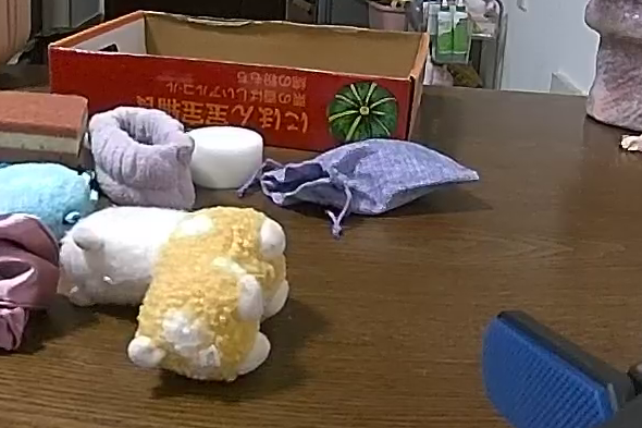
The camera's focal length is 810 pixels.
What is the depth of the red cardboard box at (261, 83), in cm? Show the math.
Real span ≈ 32.6 cm
Opposite edges: (49, 66), (419, 96)
Span in pixels = sqrt((419 - 49)^2 + (96 - 66)^2) = 371 px
Depth = focal length * real span / span in pixels = 810 * 32.6 / 371 = 71.2 cm
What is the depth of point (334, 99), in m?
0.656
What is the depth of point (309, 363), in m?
0.378
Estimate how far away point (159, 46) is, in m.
0.925
